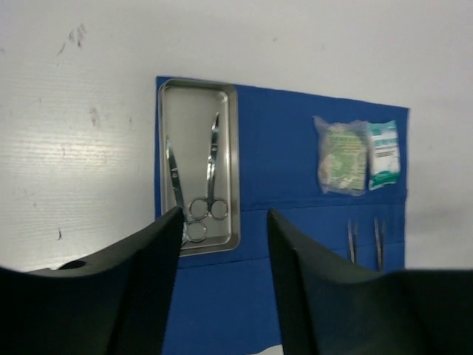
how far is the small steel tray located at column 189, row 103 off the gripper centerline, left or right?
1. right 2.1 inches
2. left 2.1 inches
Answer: 2
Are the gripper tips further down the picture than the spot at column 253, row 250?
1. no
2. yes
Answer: 1
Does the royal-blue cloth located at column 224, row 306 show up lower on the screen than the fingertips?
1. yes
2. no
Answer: 1
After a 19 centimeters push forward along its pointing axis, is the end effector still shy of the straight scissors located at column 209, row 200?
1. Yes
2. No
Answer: 2
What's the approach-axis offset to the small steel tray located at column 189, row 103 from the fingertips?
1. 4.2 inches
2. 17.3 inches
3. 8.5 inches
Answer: 3
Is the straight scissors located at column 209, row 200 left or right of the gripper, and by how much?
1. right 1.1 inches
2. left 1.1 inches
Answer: 2
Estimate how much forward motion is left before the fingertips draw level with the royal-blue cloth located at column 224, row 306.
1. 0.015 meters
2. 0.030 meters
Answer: 2
